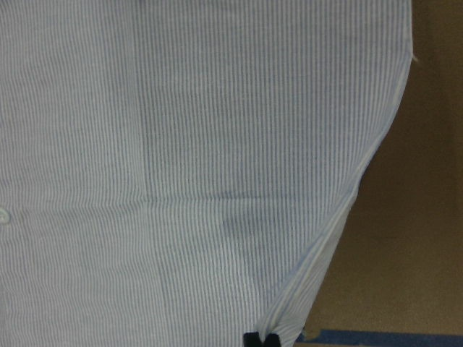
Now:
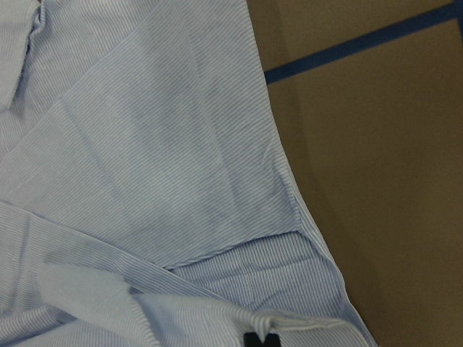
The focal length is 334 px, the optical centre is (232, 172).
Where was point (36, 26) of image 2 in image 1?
out of view
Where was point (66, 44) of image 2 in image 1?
out of view
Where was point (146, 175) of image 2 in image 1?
out of view
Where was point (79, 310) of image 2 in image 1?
out of view
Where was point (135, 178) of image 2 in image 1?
out of view
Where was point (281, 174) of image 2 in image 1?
out of view
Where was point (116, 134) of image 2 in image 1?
out of view
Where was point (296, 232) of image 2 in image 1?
out of view
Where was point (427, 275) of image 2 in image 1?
out of view
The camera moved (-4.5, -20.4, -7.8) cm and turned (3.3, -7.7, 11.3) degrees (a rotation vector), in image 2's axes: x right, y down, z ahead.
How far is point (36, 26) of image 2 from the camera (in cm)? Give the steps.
Match in image 1: out of view, so can't triangulate
Depth ≈ 30.8 cm
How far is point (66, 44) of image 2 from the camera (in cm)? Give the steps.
Match in image 1: out of view, so can't triangulate
Depth ≈ 30.4 cm
